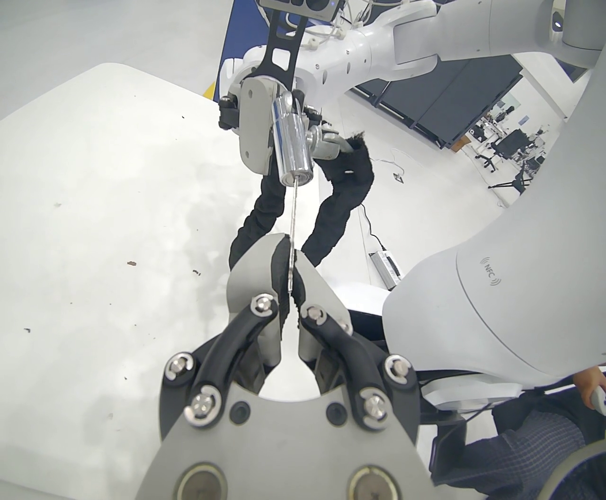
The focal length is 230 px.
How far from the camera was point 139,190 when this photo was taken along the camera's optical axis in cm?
35.8

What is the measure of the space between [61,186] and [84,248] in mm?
117

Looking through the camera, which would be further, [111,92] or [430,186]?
[430,186]

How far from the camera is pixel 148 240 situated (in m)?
0.320

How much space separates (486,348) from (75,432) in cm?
45.4

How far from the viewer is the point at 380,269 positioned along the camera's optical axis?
1.421 m

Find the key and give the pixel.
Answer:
[293, 215]

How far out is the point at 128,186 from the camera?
13.94 inches

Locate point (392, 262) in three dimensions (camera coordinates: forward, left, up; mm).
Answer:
(1445, -659, -52)

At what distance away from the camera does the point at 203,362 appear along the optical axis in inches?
2.86

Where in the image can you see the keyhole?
(298, 177)

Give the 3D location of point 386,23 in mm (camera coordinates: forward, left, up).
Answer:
(332, -154, 365)

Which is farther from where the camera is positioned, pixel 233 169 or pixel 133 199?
pixel 233 169

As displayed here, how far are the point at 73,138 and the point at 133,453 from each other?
1.551 ft

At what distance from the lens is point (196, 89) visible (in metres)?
1.761

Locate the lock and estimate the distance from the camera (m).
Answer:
(291, 141), 0.124 m

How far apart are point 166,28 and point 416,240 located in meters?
3.271

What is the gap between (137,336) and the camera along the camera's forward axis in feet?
0.825

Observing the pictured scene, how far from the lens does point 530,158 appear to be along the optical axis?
13.536ft

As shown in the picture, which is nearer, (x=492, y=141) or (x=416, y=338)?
(x=416, y=338)
